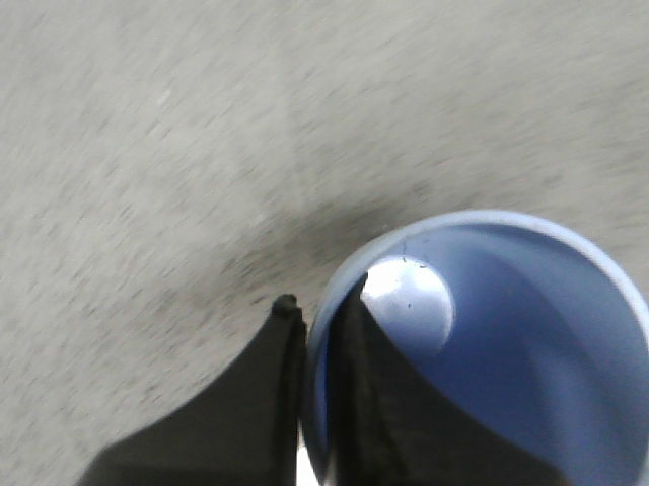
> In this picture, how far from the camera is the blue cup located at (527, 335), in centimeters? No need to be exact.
16
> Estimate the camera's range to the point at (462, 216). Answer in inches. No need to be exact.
5
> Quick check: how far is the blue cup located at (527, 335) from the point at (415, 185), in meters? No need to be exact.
0.12
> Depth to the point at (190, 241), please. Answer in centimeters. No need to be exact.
27
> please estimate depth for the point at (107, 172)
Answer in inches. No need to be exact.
11
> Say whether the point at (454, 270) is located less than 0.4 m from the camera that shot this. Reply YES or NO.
YES
